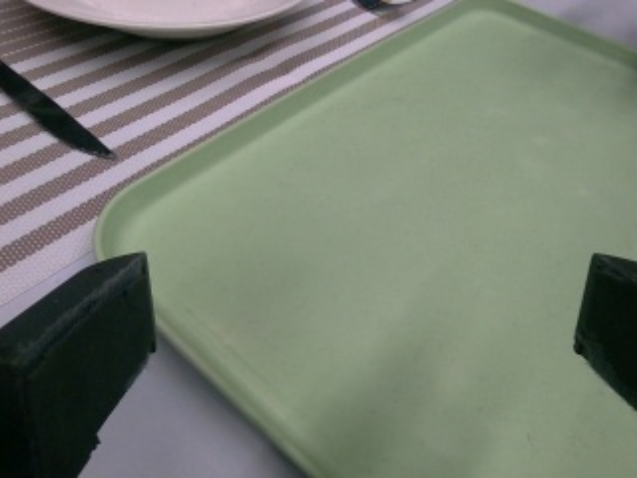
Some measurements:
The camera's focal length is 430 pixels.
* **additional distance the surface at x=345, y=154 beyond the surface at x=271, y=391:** 82 mm
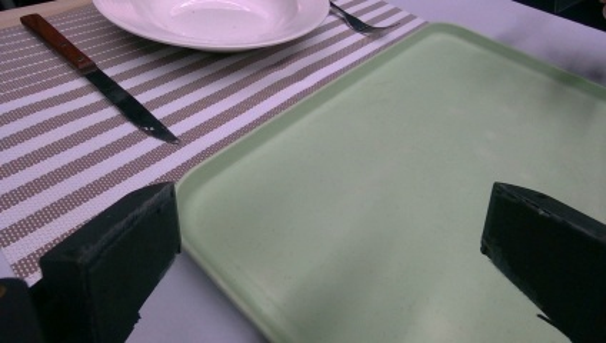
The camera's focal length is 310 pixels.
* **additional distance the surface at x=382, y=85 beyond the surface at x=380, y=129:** 37 mm
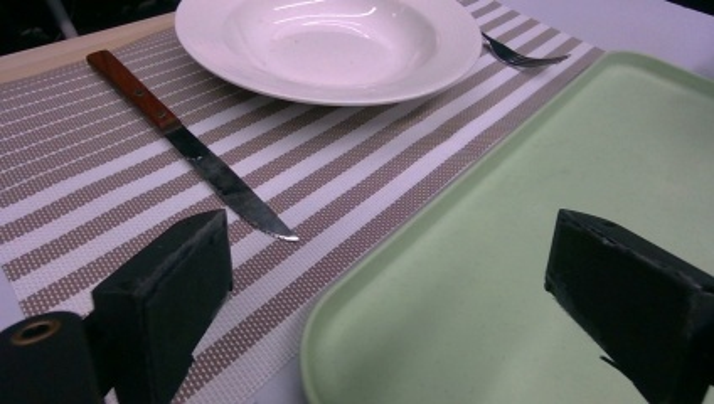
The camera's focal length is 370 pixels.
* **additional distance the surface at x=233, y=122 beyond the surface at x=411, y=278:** 61 mm
